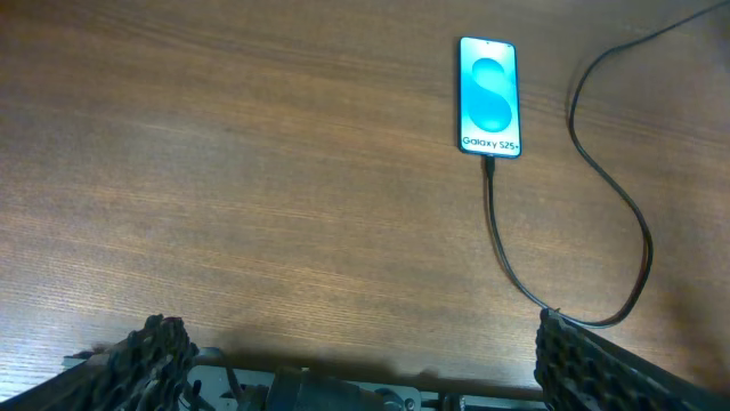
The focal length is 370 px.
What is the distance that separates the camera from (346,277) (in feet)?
1.217

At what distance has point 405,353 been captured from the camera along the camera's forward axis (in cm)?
36.1

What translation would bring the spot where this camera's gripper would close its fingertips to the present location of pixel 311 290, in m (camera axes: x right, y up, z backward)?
(-0.052, -0.049, -0.268)

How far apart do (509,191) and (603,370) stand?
375mm

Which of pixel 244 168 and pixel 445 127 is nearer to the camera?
pixel 244 168

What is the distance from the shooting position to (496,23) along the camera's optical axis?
488 millimetres

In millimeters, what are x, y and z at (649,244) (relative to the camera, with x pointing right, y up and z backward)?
(337, -46, -436)

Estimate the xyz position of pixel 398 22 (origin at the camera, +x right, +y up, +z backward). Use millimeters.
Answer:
(41, 231, -463)

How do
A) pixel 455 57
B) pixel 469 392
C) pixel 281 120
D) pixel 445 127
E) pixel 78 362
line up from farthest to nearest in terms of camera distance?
1. pixel 455 57
2. pixel 445 127
3. pixel 281 120
4. pixel 469 392
5. pixel 78 362

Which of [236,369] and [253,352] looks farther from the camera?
[253,352]

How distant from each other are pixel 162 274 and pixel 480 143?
0.361m

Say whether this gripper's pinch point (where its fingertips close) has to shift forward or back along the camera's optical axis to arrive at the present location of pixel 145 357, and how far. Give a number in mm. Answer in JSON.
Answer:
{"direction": "back", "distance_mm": 17}

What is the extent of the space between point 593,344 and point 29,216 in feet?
1.467

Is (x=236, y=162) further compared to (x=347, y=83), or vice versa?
(x=347, y=83)

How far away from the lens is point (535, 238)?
16.32 inches

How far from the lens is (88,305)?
32.9 centimetres

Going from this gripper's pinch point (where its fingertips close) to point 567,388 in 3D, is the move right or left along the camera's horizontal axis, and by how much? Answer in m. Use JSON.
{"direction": "right", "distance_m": 0.047}

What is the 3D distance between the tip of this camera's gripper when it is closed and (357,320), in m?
0.278

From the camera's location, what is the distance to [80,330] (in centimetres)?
32.3

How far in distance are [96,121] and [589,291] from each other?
553 mm

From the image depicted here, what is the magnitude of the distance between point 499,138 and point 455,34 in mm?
151

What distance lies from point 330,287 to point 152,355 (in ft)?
0.951

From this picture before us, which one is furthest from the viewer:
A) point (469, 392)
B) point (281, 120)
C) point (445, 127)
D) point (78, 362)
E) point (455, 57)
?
point (455, 57)

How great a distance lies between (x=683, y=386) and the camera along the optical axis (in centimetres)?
6.1

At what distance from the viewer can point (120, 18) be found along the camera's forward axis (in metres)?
0.406

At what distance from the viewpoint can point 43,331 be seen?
12.55 inches

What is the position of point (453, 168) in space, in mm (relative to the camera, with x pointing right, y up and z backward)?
(99, 43, -422)
